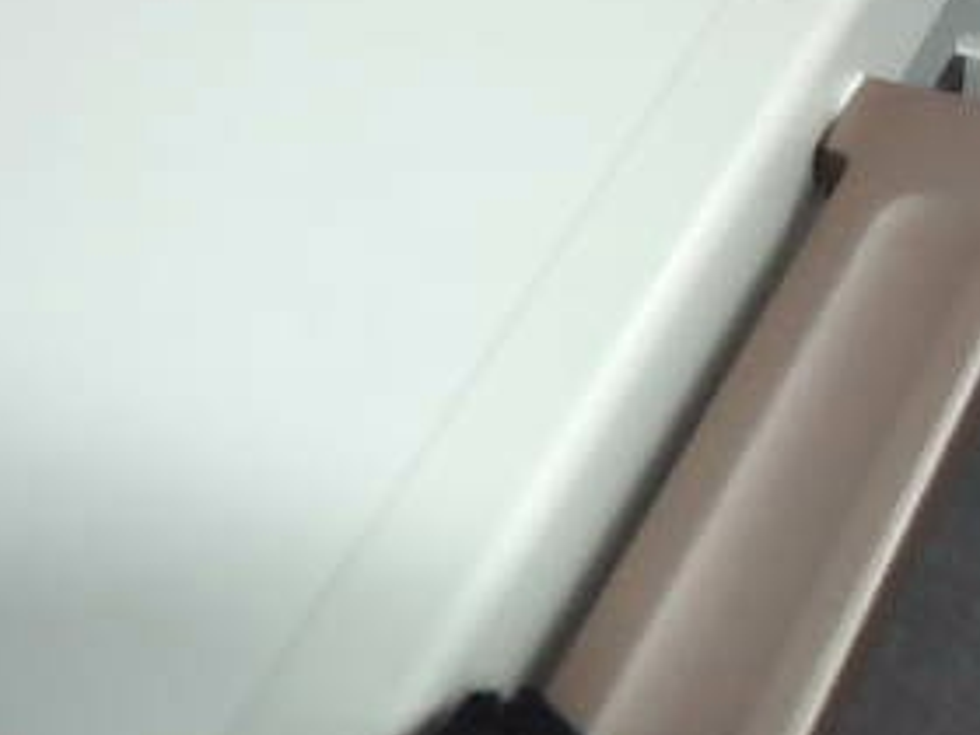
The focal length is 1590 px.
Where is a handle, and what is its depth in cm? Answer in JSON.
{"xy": [827, 460], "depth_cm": 15.3}
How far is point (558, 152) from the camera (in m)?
0.163
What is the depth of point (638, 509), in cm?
16.0
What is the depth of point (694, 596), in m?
0.148
